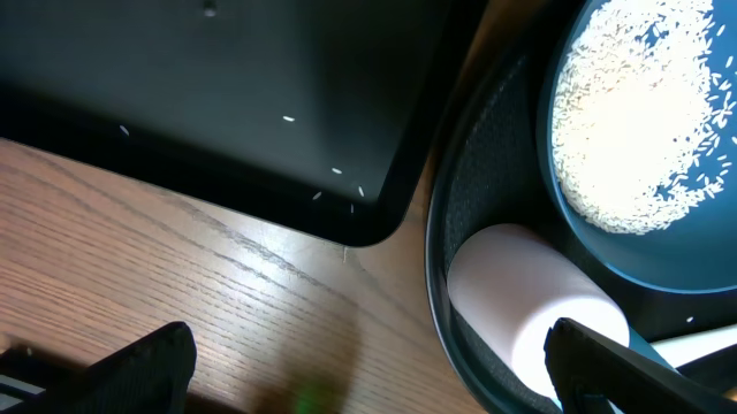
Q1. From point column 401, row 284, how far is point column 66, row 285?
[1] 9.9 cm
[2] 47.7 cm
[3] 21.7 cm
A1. [3]

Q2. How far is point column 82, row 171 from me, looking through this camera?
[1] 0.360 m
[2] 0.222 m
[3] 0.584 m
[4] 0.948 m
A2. [2]

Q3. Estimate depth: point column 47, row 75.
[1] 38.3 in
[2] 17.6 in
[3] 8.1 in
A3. [3]

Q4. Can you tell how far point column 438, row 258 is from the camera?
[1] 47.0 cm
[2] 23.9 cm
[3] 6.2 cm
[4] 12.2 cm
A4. [2]

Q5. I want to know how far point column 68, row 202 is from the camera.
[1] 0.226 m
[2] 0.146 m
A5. [1]

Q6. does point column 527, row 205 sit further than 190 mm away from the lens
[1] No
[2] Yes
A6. [2]

